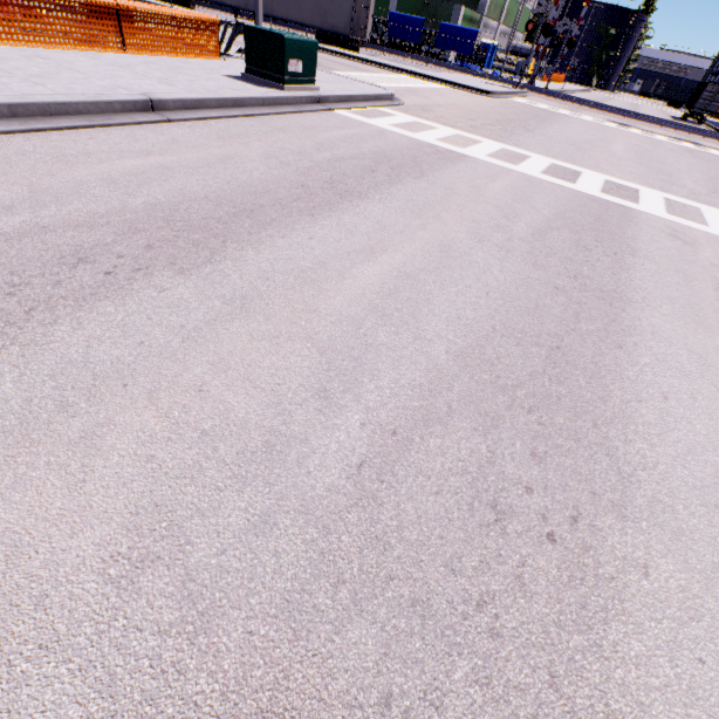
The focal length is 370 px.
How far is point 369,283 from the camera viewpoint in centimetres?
375

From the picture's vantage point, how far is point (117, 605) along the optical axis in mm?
1512

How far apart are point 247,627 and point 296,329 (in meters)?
2.00

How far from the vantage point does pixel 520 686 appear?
152 cm

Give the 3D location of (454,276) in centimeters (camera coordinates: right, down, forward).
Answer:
(107, -92, 417)

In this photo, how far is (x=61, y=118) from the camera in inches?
226

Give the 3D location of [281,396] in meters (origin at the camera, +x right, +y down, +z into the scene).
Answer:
(-0.51, 0.25, 2.47)

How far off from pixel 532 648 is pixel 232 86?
450 inches

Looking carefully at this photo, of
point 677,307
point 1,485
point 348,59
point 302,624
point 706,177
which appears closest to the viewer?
point 302,624

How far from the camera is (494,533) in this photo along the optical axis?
78.6 inches

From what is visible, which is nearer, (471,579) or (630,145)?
(471,579)

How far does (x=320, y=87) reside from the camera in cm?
1142

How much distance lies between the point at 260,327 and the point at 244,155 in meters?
4.54

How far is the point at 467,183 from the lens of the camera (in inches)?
282

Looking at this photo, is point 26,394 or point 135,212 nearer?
point 26,394

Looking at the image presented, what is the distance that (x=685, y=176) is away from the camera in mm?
12433

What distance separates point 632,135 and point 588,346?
23.5 meters

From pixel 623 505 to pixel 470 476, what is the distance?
3.18 ft

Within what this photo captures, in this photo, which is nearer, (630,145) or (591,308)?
(591,308)

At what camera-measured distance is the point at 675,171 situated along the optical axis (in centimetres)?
1281

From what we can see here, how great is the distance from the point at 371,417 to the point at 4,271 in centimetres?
309

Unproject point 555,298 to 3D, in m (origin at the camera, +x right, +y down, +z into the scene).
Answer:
(2.21, -0.69, 4.20)

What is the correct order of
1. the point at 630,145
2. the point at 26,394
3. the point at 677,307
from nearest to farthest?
the point at 26,394 < the point at 677,307 < the point at 630,145
